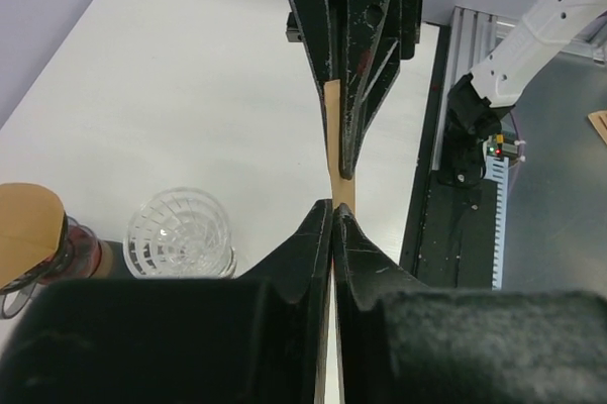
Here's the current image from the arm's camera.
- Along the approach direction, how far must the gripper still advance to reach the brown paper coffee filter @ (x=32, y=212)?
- 123 mm
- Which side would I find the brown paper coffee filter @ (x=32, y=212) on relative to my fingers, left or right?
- left
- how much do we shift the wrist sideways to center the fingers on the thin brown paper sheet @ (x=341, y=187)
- right by 6 mm
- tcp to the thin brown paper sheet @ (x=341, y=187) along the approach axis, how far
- 38 mm
